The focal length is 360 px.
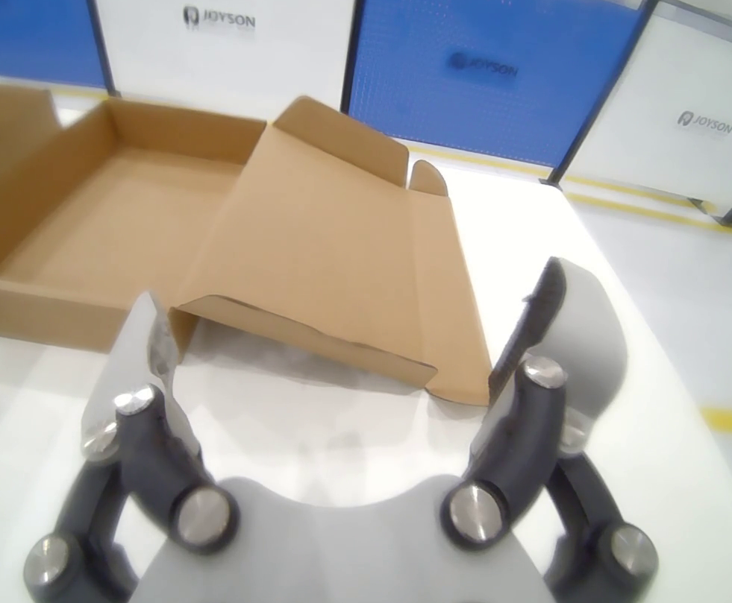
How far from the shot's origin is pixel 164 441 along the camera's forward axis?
72 millimetres

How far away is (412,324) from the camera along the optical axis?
1.081 feet

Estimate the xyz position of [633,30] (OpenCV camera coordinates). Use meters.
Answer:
(1.487, -1.491, 1.822)

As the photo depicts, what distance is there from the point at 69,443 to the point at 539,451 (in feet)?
0.96

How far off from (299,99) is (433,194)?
223mm

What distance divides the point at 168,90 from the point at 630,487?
2.77 meters

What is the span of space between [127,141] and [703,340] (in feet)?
7.87

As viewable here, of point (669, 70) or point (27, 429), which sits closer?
point (27, 429)

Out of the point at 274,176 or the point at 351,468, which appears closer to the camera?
the point at 351,468

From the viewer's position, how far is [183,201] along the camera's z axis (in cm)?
40.9

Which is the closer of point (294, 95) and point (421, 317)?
point (421, 317)

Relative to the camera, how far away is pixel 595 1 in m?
1.72

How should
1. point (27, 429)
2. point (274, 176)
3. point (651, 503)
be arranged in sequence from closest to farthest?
point (27, 429) → point (651, 503) → point (274, 176)

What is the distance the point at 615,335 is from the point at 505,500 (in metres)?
0.04

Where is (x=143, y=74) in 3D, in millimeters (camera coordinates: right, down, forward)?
(-1394, -1415, 2020)

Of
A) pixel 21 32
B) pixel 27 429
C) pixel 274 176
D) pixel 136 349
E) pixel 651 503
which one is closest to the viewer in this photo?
pixel 136 349

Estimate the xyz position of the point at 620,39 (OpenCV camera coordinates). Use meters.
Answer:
(1.427, -1.458, 1.857)

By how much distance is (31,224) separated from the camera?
33.5 centimetres

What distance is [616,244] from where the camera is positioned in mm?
2146

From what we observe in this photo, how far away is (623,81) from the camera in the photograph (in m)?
2.03

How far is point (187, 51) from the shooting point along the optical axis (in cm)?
192.6

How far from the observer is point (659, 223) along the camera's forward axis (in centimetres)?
243.0

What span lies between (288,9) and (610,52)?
71.99 inches
